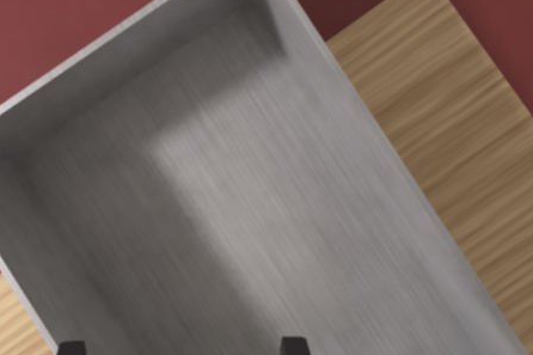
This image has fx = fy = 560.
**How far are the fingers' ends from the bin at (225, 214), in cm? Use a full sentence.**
The gap between the jaw tips and the bin at (225, 214) is about 15.0 cm.

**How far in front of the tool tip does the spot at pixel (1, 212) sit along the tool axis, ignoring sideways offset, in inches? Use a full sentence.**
The approach-axis offset between the TCP and the spot at pixel (1, 212) is 4.0 in.

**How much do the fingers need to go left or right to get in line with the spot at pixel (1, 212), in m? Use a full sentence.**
The left-right offset of the spot at pixel (1, 212) with respect to the end effector is 0.076 m to the left.

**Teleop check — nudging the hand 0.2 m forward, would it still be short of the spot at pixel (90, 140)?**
no

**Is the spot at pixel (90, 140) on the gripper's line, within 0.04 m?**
no

